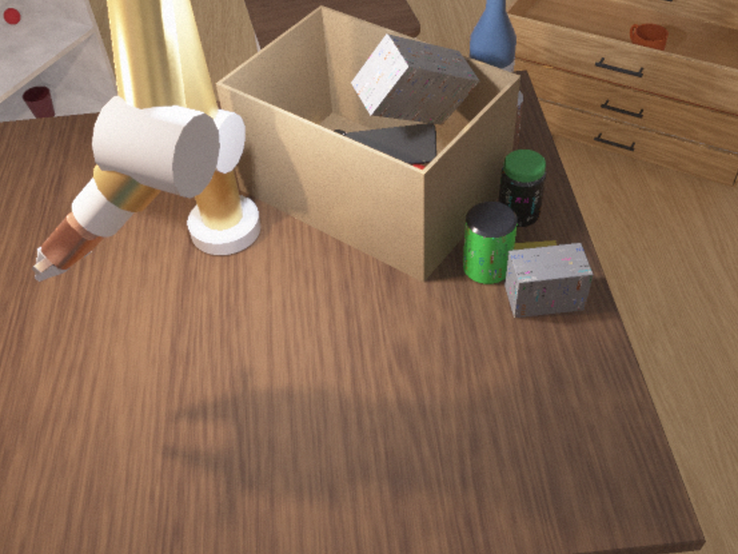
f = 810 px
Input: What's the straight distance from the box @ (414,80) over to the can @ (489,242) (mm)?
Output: 251
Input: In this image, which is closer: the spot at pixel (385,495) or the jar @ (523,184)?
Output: spot at pixel (385,495)
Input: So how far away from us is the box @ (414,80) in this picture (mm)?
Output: 1136
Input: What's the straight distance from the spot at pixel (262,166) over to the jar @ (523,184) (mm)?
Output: 416
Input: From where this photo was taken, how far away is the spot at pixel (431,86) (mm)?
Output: 1166
